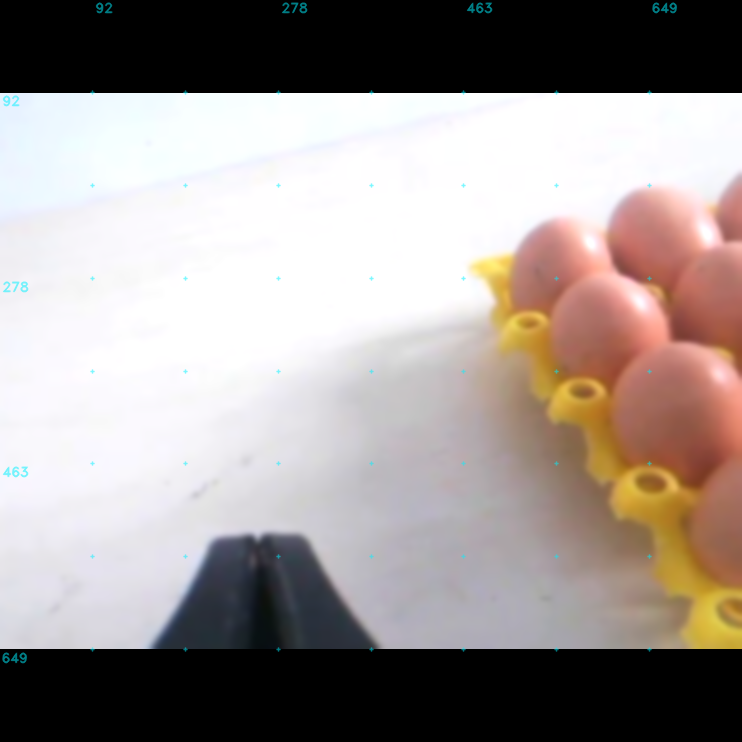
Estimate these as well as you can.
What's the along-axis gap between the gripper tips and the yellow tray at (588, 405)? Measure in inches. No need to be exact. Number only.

7

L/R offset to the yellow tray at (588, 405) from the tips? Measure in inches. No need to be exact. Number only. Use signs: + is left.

-5

